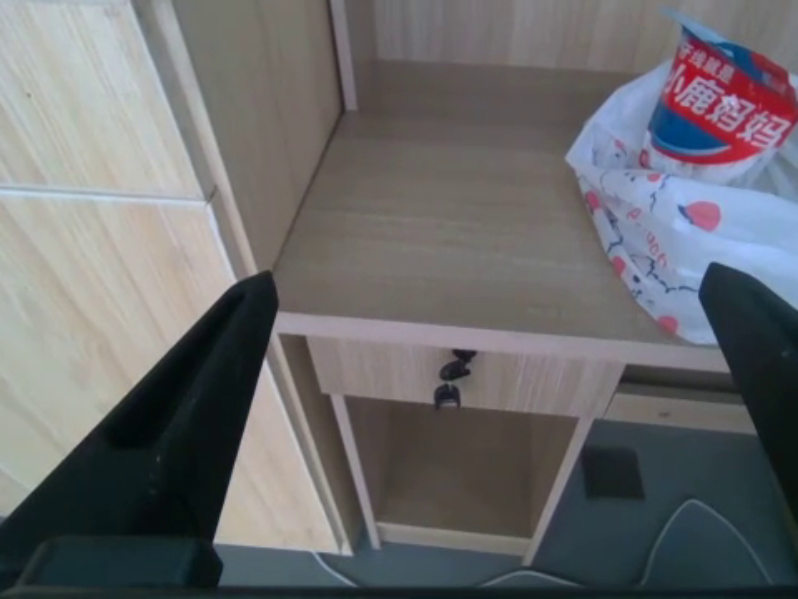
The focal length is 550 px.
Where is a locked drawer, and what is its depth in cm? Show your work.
Location: (386, 371)
Endpoints: (314, 366), (614, 390)
Apparent size = √((614 − 314)² + (390 − 366)²) = 301 px
True size ≈ 28.2 cm
Depth = focal length × true size ÷ apparent size = 550 × 28.2 ÷ 301 = 51.5 cm
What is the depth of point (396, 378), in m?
0.523
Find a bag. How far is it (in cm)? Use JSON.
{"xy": [677, 238], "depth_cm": 40.2}
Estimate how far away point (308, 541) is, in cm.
87.6
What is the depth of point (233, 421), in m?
0.105
